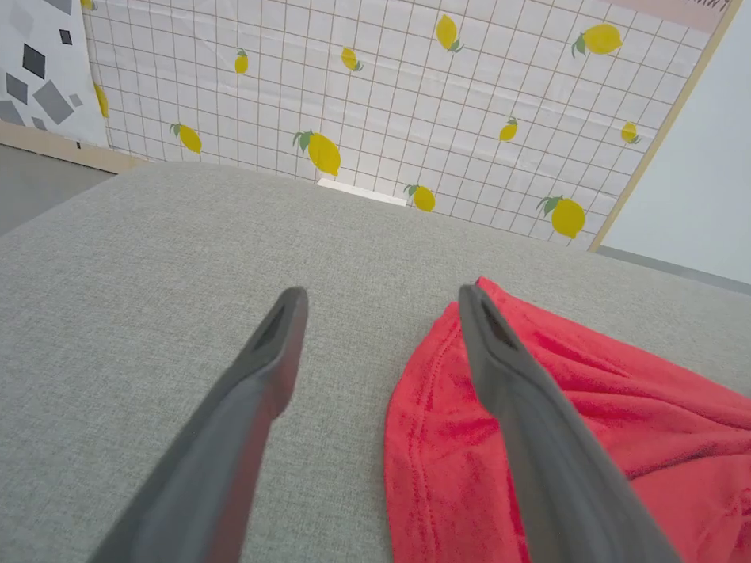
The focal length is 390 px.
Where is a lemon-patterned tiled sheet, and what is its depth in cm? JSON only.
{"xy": [479, 108], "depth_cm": 79.7}
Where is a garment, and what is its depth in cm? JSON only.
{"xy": [746, 496], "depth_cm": 18.0}
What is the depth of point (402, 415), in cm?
18.7
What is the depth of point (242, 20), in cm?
77.1
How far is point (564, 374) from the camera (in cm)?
23.2
